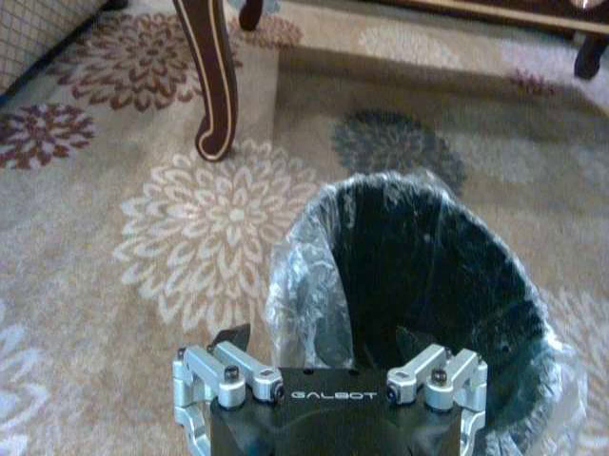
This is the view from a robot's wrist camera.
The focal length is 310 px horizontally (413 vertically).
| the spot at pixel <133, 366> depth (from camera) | 45 cm |
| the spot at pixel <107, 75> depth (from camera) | 90 cm |
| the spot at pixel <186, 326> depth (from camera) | 49 cm |
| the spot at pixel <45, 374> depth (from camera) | 43 cm |
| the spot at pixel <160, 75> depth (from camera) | 93 cm |
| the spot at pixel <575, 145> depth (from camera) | 102 cm |
